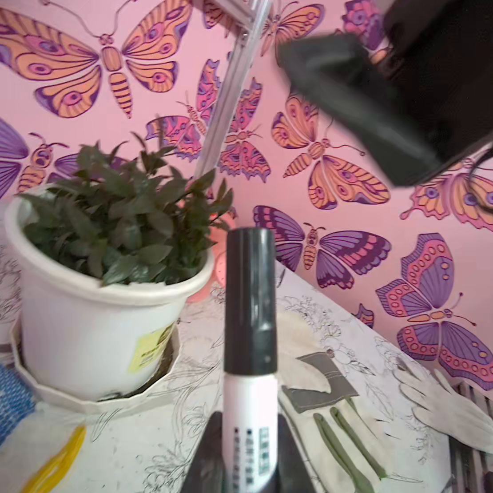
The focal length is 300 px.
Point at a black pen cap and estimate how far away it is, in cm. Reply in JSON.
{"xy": [249, 313], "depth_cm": 7.2}
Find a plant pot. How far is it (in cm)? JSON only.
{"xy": [95, 331], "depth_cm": 22.4}
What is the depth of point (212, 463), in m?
0.071
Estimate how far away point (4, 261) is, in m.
0.370
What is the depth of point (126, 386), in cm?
28.2
